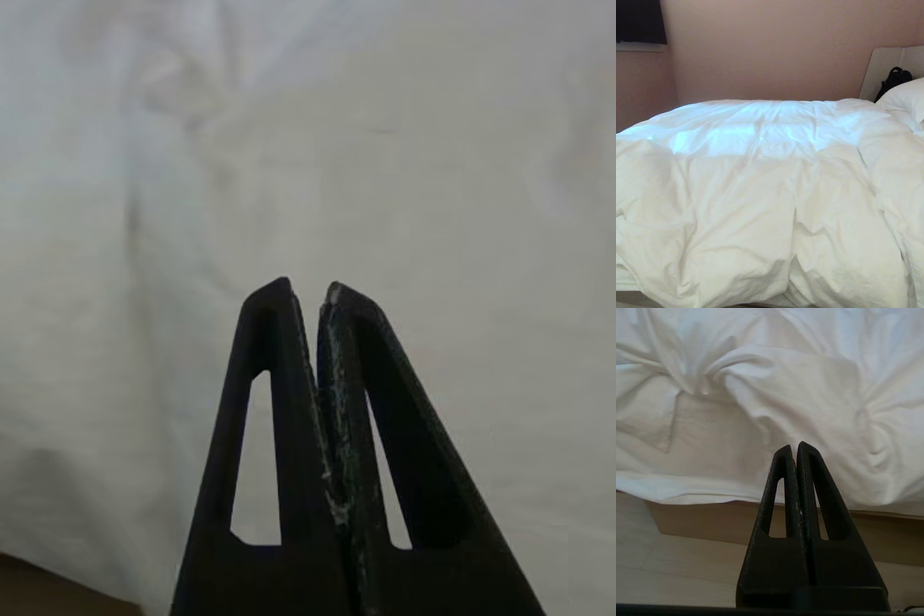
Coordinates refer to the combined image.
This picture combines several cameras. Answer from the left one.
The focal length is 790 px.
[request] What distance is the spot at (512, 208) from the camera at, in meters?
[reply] 0.328 meters, roughly.
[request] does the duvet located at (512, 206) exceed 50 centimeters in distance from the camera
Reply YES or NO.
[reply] NO
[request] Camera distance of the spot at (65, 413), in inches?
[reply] About 14.2 inches.
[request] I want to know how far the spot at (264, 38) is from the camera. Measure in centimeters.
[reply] I'd say 40.1 centimeters.
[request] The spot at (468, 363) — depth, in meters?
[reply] I'd say 0.304 meters.
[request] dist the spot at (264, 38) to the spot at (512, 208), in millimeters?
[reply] Roughly 159 millimeters.
